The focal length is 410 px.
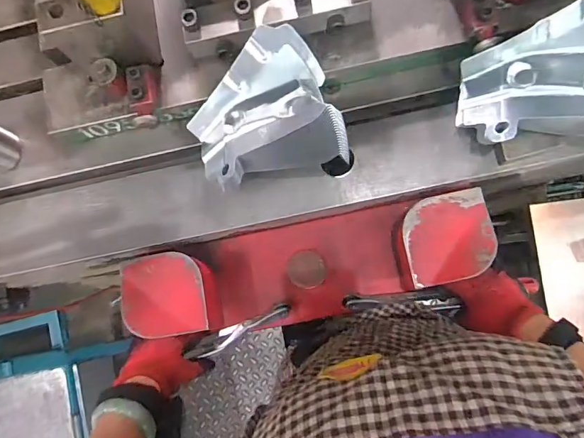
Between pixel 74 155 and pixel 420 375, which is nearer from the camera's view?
pixel 420 375

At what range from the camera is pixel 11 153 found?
0.66 metres

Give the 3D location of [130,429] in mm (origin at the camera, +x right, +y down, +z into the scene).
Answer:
(-174, 228, 435)

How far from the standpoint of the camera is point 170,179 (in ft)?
2.07

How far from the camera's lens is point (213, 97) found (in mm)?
570

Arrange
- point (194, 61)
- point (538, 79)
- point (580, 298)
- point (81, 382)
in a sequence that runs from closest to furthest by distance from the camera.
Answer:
point (538, 79), point (194, 61), point (580, 298), point (81, 382)

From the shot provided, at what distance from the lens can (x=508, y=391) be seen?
237 millimetres

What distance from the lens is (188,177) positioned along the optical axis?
2.057 feet

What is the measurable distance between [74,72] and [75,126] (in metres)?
0.08

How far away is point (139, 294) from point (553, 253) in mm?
768

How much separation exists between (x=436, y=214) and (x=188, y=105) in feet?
1.29

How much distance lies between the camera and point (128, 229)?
0.64m

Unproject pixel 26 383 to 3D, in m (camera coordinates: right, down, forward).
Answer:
(-0.614, 0.382, 0.943)

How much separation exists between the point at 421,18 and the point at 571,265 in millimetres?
550

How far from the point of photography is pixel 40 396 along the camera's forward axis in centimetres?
94.1

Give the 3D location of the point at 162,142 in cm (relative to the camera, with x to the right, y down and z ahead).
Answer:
(-20.2, -11.9, 65.3)

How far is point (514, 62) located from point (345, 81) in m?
0.22

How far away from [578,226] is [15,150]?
3.254 ft

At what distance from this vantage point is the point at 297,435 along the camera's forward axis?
9.87 inches

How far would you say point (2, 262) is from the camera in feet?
2.15

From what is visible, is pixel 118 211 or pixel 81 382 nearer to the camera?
pixel 118 211

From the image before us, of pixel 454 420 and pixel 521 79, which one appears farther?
pixel 521 79

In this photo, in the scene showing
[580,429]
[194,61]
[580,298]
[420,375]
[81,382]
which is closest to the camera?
[580,429]
